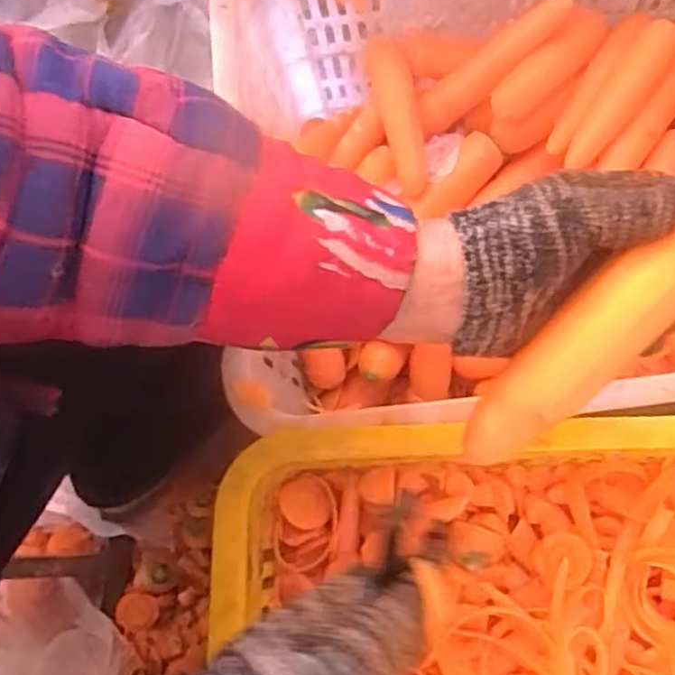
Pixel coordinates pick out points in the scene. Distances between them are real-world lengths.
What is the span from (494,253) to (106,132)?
0.490ft

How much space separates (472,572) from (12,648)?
0.430m

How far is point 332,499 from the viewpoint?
1.587 feet

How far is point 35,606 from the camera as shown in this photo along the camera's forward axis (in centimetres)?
67.5

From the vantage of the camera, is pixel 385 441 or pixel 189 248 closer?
pixel 189 248

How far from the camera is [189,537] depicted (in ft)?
2.304

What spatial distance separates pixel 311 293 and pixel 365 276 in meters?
0.023

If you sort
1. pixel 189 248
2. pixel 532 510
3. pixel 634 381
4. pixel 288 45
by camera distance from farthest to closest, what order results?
1. pixel 288 45
2. pixel 532 510
3. pixel 634 381
4. pixel 189 248

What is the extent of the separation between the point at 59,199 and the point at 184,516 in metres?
0.504

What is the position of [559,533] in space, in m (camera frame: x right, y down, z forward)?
(0.151, 0.133, 0.454)

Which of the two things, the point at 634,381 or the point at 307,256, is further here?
the point at 634,381

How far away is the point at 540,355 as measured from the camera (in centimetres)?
29.9

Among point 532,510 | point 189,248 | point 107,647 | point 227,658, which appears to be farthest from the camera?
point 107,647

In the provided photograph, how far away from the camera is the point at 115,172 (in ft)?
0.845

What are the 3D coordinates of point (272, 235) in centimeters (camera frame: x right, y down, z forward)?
(-2.2, -3.9, 27.2)

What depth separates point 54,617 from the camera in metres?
0.672

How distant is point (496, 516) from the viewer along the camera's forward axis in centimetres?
45.6

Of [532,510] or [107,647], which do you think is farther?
[107,647]

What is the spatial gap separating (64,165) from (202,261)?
0.179 ft

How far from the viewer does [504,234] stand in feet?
0.905

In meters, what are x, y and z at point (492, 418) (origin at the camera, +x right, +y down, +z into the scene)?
(0.072, 0.037, 0.308)

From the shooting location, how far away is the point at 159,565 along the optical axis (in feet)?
2.265

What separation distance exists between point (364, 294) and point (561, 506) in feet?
0.892
